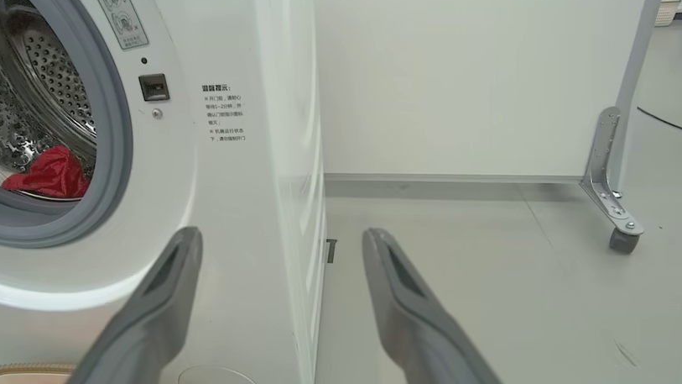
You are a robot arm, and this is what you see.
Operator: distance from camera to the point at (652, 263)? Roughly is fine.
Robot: Around 33 in.
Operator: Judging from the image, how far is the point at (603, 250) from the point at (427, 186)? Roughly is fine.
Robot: Around 15 in.
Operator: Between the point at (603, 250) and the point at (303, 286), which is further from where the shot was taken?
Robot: The point at (603, 250).
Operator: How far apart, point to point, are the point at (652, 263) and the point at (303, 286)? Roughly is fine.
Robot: Around 28 in.
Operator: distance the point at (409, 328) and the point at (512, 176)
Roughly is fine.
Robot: Around 37 in.
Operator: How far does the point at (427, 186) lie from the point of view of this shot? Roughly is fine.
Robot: Around 43 in.
